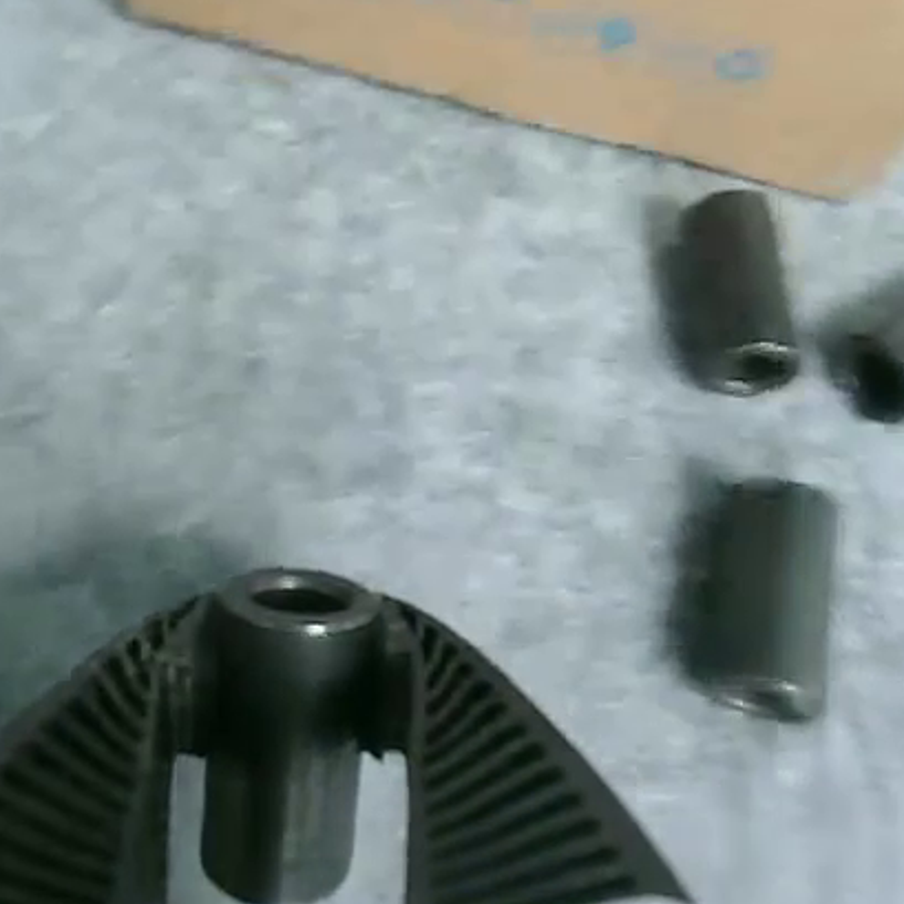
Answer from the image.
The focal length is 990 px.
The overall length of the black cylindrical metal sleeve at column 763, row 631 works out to 36 millimeters.
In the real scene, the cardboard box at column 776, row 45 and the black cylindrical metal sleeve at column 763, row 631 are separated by 98 millimeters, point to point.
